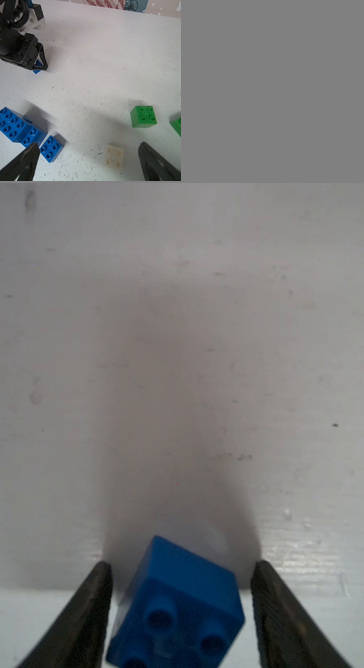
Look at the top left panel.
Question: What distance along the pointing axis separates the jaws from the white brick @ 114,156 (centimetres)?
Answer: 4.8 centimetres

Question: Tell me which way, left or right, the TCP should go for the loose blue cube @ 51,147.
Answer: Left

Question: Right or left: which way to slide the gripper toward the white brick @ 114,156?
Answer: Right

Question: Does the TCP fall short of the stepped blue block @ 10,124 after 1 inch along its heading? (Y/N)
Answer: Y

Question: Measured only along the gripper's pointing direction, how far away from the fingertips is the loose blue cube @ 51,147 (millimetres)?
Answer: 62 millimetres

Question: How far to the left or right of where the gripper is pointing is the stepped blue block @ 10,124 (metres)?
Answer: 0.140 metres to the left

